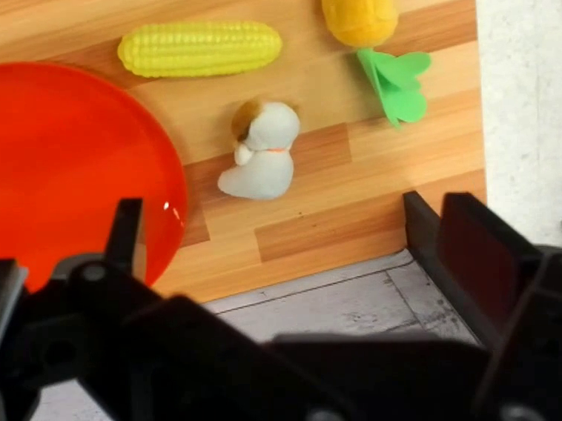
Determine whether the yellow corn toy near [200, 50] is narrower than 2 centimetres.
no
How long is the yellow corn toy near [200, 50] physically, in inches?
about 3.7 inches
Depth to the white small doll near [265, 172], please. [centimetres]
about 32.8 centimetres
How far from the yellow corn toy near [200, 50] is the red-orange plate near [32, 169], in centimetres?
about 13.6 centimetres
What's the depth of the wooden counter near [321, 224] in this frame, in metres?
about 0.379 metres
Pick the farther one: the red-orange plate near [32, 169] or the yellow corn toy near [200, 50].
the red-orange plate
